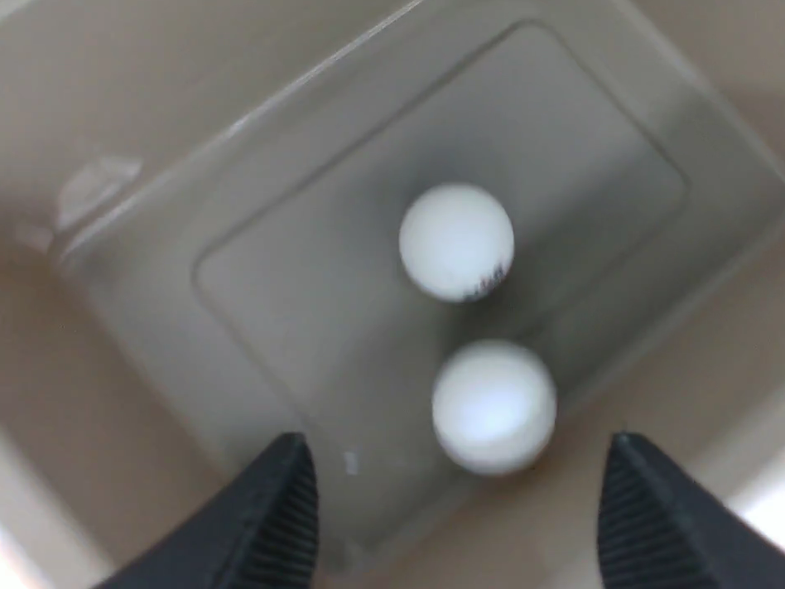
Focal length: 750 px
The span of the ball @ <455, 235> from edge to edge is 39 mm.
